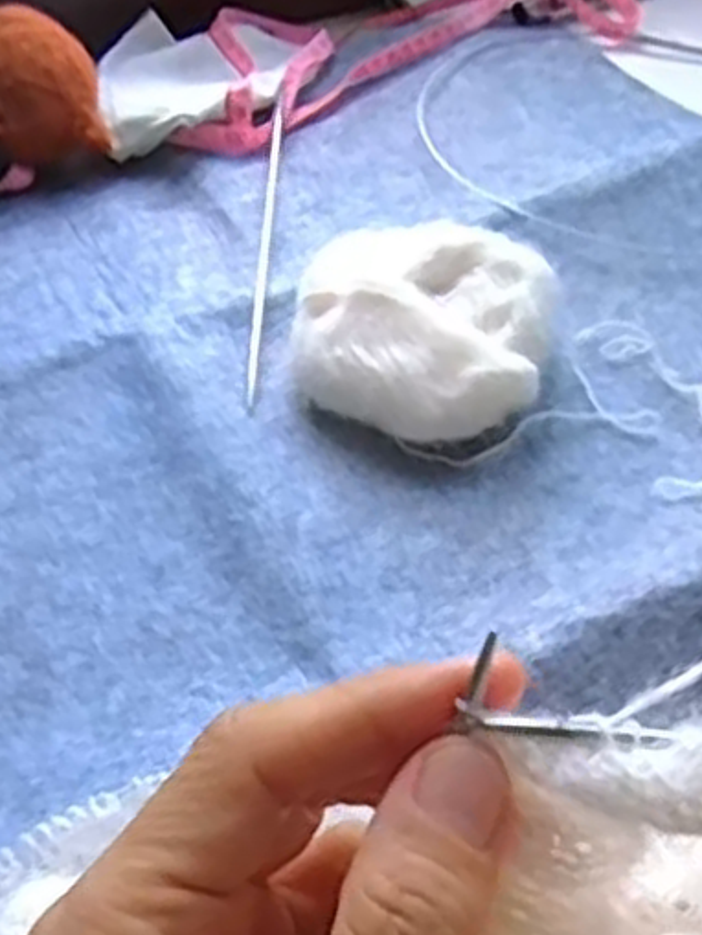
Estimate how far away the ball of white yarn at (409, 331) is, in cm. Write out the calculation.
Opposite edges: (290, 331), (552, 331)
Real size ~ 9.9 cm
Apparent size = 552 - 290 = 262 px
Focal length ~ 1230 px
Depth = focal length * real size / apparent size = 1230 * 9.9 / 262 = 46.5 cm
